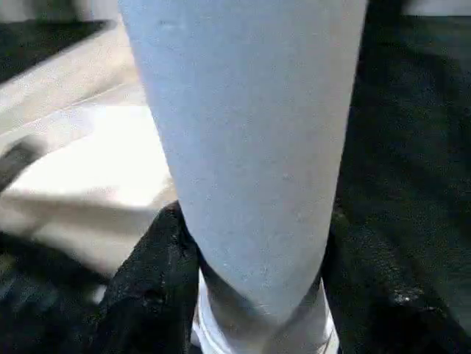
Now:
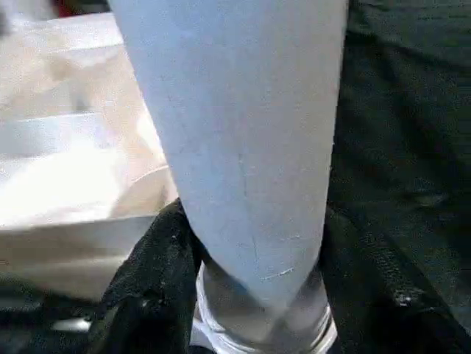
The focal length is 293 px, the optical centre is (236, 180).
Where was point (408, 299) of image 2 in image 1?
on the gripper
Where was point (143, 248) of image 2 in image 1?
on the gripper
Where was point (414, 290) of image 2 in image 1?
on the gripper
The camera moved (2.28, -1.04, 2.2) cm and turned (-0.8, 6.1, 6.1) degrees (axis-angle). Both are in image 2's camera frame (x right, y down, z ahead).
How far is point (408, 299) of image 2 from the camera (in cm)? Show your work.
Same point in image 1: it moves with the camera, so can't triangulate
Estimated depth ≈ 5.8 cm
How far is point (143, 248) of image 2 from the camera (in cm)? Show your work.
Same point in image 1: it moves with the camera, so can't triangulate
Estimated depth ≈ 7.5 cm
